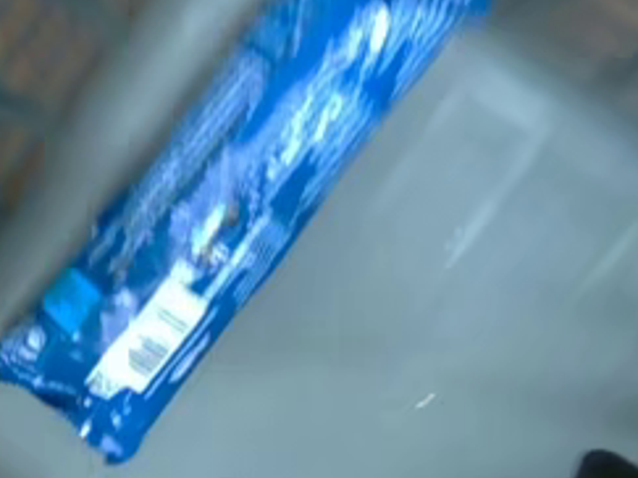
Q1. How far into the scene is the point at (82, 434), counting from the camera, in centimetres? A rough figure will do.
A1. 30

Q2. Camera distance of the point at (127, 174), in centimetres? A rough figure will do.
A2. 30

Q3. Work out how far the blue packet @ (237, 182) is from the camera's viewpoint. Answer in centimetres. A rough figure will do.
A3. 29

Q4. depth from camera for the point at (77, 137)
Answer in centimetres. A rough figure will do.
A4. 29

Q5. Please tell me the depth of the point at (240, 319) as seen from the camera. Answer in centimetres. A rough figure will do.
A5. 31

